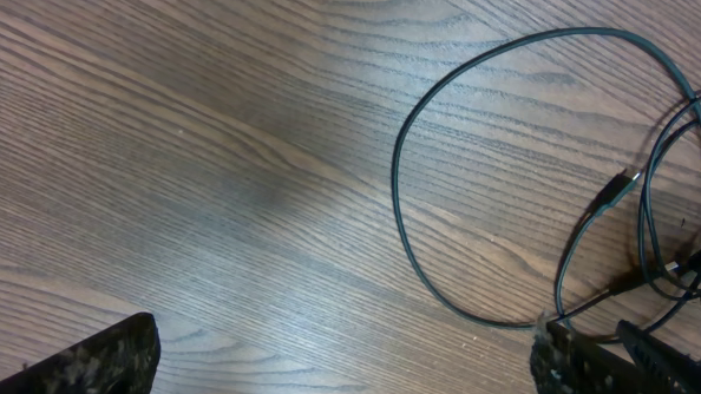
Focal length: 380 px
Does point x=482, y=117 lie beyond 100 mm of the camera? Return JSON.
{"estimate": true}
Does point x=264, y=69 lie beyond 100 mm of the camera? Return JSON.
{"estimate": true}
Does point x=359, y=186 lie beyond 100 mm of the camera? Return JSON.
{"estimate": true}
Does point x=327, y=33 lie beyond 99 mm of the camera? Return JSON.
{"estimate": true}
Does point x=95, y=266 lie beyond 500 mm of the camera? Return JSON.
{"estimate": false}
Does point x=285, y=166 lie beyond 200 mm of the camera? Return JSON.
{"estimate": true}
